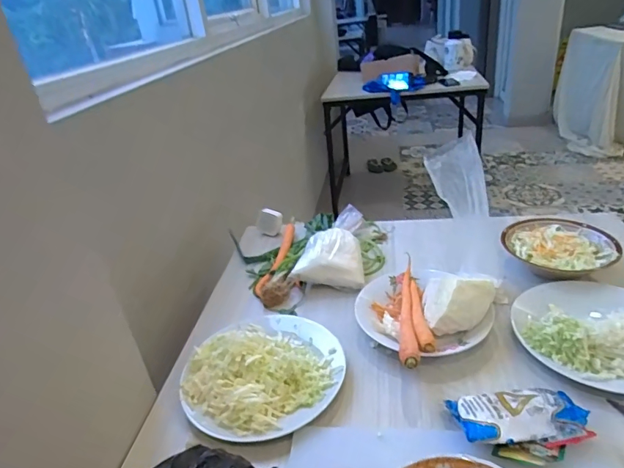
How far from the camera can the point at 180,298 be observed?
3.084ft

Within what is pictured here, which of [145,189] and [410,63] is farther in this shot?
[410,63]

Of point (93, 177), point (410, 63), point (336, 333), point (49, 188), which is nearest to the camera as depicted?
point (49, 188)

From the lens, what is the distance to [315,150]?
103.09 inches

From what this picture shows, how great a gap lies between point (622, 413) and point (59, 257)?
74.0 centimetres

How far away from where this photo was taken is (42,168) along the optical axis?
1.759 feet

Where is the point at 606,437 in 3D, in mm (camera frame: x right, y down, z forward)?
(325, 225, 489)

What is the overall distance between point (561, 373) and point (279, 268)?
0.480 meters

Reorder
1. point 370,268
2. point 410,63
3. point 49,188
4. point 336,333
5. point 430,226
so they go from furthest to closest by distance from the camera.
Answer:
point 410,63 > point 430,226 > point 370,268 > point 336,333 > point 49,188

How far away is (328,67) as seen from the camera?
266.5cm

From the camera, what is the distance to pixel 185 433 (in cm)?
56.7

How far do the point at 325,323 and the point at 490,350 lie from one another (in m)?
0.248

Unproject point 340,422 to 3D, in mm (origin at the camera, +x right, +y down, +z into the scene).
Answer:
(36, 235, 552)

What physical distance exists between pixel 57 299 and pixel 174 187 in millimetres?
254

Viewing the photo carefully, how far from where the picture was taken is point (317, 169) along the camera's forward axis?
8.737 ft

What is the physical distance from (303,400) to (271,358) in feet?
0.224

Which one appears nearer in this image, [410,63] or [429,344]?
[429,344]

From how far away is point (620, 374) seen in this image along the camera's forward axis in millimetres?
558

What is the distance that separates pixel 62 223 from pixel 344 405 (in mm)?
446

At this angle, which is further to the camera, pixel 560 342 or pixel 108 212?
pixel 108 212

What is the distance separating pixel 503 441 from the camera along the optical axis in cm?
46.6

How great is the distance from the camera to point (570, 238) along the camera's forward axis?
79.0cm

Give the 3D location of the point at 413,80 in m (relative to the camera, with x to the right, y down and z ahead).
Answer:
(0.520, -0.783, 2.276)
